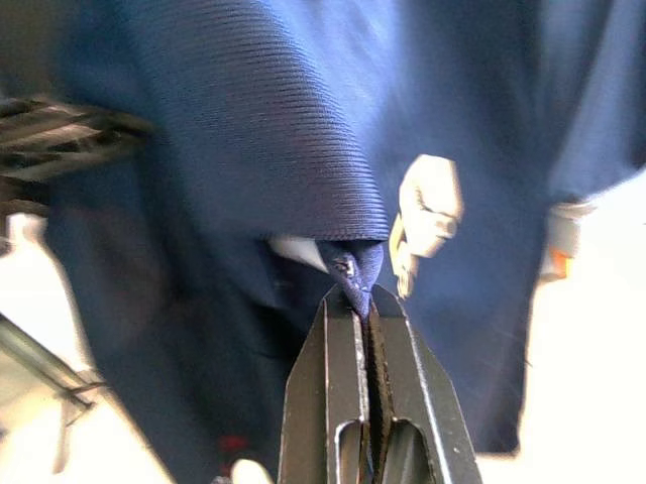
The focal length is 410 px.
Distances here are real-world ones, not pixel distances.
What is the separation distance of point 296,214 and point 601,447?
1.003 m

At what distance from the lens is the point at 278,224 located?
0.091m

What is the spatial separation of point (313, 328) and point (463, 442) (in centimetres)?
3.2

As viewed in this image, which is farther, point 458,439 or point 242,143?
point 242,143

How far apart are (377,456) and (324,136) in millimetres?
57

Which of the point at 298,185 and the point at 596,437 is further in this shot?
the point at 596,437

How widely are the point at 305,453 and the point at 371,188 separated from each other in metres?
0.049

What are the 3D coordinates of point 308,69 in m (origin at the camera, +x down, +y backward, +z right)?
(-0.032, -0.078, -0.003)

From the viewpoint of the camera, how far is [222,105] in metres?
0.082

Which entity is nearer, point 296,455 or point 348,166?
point 296,455

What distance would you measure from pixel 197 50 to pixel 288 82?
1.8cm

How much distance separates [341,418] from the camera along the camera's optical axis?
62mm

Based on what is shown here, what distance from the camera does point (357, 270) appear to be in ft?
0.276

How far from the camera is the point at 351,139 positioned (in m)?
0.081

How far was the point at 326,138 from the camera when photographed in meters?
0.080

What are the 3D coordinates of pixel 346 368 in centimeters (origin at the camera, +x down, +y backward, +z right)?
(2.3, -7.0, 0.4)

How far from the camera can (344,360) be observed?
7.1 centimetres

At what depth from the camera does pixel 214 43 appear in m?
0.076

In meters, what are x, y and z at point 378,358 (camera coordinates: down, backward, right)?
(0.022, -0.072, 0.010)

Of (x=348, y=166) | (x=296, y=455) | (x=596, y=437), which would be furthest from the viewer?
(x=596, y=437)

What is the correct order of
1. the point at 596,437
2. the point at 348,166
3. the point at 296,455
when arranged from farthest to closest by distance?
the point at 596,437 → the point at 348,166 → the point at 296,455

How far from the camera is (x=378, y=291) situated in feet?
0.277

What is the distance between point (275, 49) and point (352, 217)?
35mm
